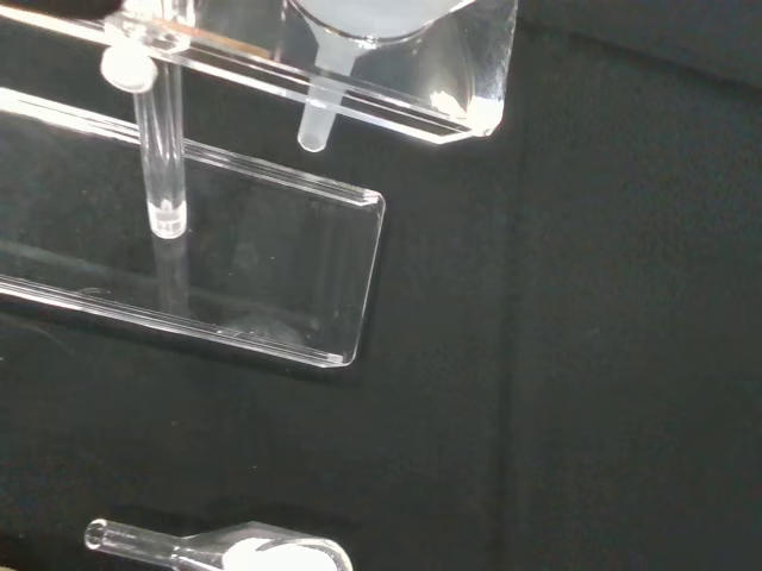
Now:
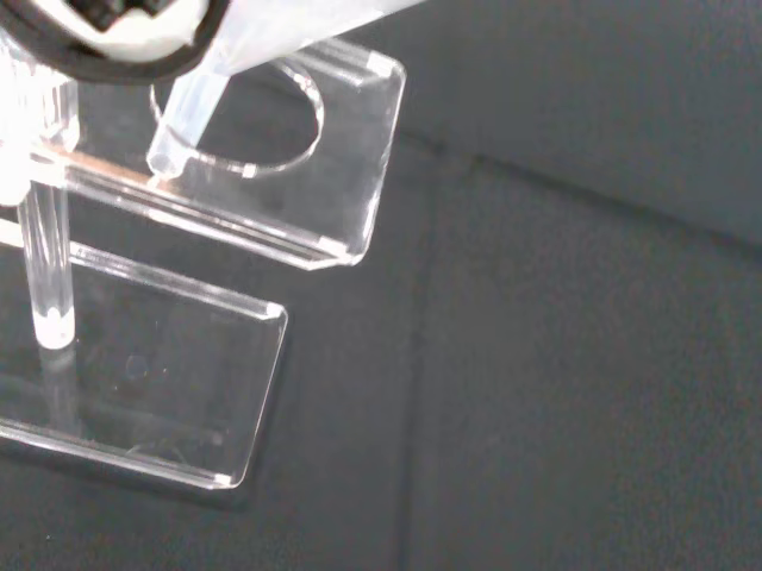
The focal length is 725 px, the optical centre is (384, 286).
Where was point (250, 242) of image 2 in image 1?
[376, 116]
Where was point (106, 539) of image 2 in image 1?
[228, 413]
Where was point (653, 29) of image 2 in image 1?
out of view
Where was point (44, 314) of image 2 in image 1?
[158, 206]
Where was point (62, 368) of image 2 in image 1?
[175, 257]
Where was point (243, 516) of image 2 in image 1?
[351, 395]
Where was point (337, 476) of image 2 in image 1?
[438, 360]
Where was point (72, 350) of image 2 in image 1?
[184, 240]
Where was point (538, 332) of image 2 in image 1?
[640, 221]
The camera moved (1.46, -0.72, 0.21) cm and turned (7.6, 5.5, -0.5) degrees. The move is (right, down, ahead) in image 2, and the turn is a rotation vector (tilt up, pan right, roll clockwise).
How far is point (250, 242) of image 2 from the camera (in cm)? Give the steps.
Same point in image 1: (376, 116)
Lens distortion: small
With the camera's turn undone = (376, 116) rotated by (-7.6, -5.5, 0.5) degrees = (308, 214)
Disparity in x = 308 - 250 = 58 px
Pixels from centre = 308 - 384 = -76 px
Depth = (focal length * move right - pixels from centre * move ahead) / disparity = (725 * 1.46 - (-76) * 0.21) / 58 = (1058.5 - (-15.96)) / 58 = 1074.46 / 58 = 18.5 cm
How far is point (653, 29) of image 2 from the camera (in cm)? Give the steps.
Same point in image 1: out of view, so can't triangulate
Depth by eye: about 64.5 cm
